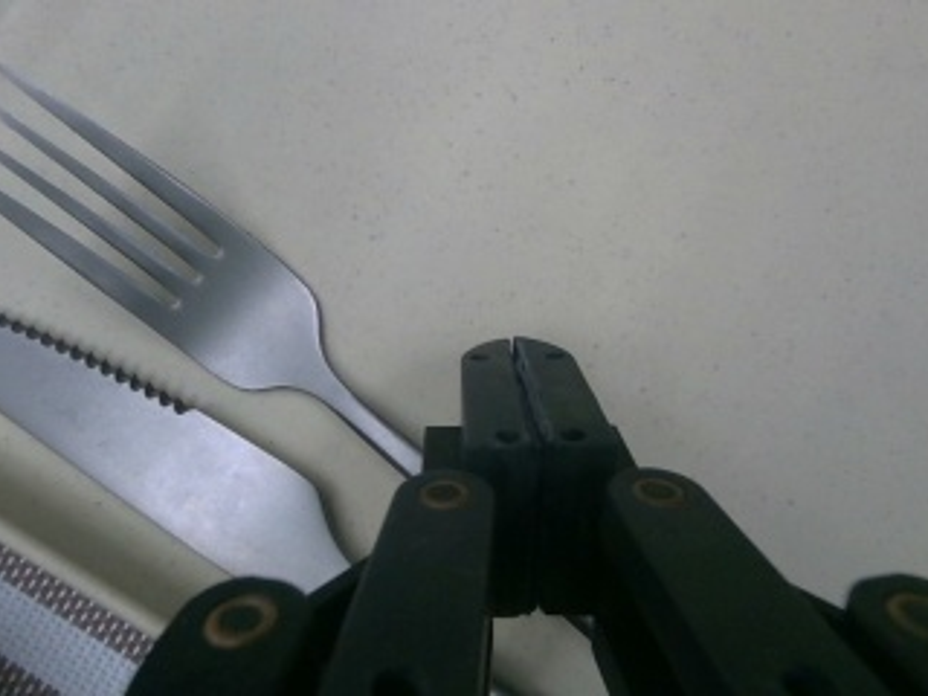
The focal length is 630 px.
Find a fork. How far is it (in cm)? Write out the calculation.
Pixel: (227, 303)
Endpoints: (156, 328), (234, 224)
Span in pixels = √((234 − 156)² + (328 − 224)²) = 130 px
Actual span ≈ 2.5 cm
Distance = focal length × actual span ÷ span in pixels = 630 × 2.5 ÷ 130 = 12.1 cm
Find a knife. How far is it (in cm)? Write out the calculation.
Pixel: (201, 482)
Endpoints: (70, 463), (130, 374)
Span in pixels = √((130 − 70)² + (463 − 374)²) = 107 px
Actual span ≈ 2.0 cm
Distance = focal length × actual span ÷ span in pixels = 630 × 2.0 ÷ 107 = 11.8 cm
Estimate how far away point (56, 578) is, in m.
0.115
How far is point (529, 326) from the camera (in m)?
0.118
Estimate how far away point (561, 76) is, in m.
0.121
